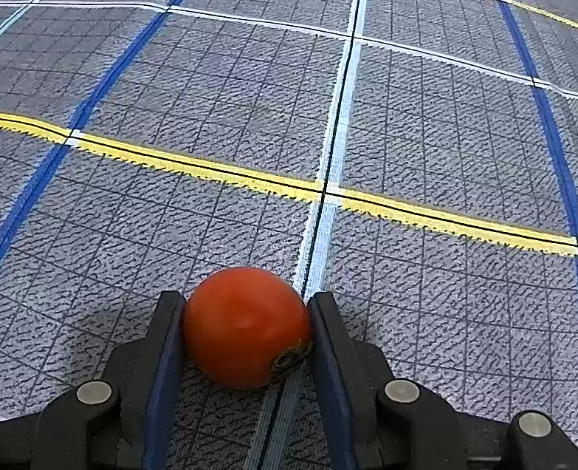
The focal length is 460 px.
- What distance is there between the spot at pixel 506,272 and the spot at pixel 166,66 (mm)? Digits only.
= 168
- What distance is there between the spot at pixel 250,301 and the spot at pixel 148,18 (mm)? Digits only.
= 189
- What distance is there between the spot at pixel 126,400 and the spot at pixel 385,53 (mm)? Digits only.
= 199
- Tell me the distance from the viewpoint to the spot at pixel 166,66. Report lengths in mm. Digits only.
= 194
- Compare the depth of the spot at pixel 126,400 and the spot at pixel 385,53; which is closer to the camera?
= spot at pixel 126,400
